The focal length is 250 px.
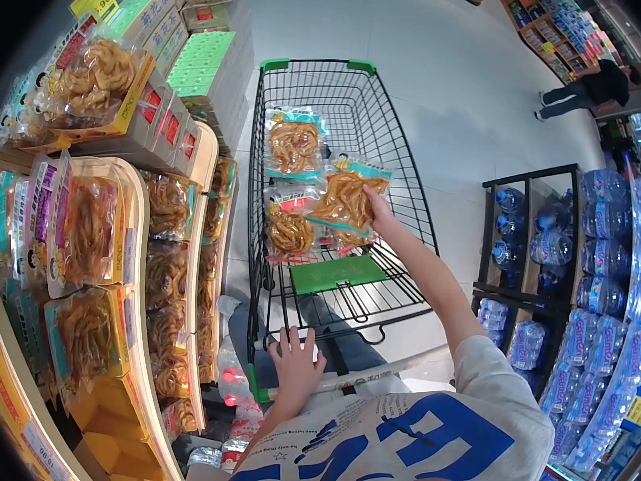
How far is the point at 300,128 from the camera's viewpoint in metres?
0.76

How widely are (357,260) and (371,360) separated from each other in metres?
0.32

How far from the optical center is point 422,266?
0.44 meters

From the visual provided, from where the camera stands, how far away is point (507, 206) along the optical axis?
5.057 feet

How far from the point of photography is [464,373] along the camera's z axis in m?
0.22

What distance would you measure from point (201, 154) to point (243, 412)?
51.99 inches

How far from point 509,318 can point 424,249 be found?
1.48m

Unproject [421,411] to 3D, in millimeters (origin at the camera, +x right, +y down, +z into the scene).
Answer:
(110, 190, 206)

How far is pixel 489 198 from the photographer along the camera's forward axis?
5.605 ft

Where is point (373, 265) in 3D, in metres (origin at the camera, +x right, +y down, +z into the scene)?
(0.163, 0.077, 0.743)

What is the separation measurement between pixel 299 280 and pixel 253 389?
336 millimetres

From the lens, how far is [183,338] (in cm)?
72.9

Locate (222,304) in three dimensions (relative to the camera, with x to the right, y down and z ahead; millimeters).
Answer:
(-526, 327, 1195)

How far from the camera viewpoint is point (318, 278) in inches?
27.09

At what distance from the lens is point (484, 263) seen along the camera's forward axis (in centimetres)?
166.6

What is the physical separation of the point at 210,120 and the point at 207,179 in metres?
0.31

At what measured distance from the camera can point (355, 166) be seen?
2.171 ft

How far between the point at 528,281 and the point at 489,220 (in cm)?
69.2
